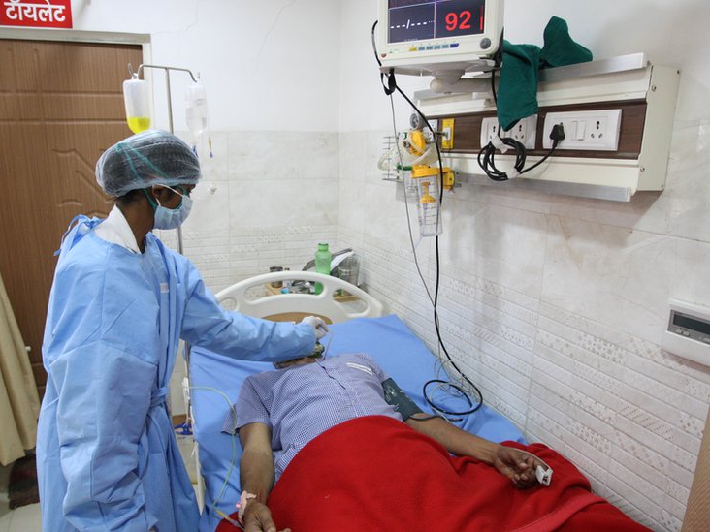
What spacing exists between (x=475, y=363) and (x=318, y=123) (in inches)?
68.5

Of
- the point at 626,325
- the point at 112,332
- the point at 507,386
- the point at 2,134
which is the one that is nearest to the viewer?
the point at 112,332

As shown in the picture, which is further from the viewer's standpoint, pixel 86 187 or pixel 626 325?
pixel 86 187

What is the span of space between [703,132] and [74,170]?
272 centimetres

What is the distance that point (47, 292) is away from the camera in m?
2.67

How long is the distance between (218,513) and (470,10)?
150 cm

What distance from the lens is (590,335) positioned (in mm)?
1486

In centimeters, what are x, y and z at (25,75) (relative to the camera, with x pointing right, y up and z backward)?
(-168, 97, -241)

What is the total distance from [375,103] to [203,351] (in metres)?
1.50

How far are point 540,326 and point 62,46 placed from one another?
103 inches

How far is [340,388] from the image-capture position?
66.7 inches

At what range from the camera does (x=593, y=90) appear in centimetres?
129

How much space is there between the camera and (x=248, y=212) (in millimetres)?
2921

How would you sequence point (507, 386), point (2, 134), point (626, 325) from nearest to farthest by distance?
point (626, 325) → point (507, 386) → point (2, 134)

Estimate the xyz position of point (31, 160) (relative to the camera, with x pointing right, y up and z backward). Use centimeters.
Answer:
(-172, 56, -251)

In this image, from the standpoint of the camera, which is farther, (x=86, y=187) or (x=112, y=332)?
(x=86, y=187)

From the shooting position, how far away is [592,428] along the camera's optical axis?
1501 mm

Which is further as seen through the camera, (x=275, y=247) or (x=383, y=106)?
(x=275, y=247)

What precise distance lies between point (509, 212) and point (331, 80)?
65.2 inches

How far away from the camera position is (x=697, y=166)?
3.90 ft

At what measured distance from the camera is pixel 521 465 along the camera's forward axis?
4.67 ft

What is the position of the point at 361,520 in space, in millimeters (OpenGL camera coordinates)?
(13, -611, -1197)

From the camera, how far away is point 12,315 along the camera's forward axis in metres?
2.42
